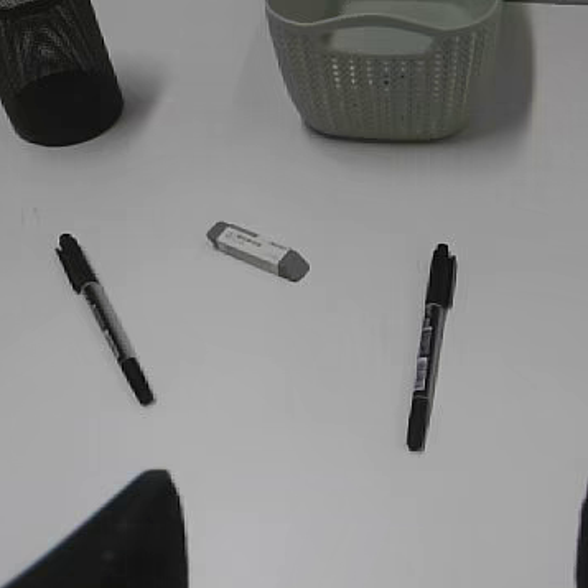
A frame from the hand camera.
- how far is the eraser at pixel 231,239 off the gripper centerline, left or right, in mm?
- left by 85 mm
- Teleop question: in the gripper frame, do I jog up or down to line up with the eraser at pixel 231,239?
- down
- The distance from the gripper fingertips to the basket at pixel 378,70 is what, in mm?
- approximately 421 mm
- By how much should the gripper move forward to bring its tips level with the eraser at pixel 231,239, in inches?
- approximately 14.6 in
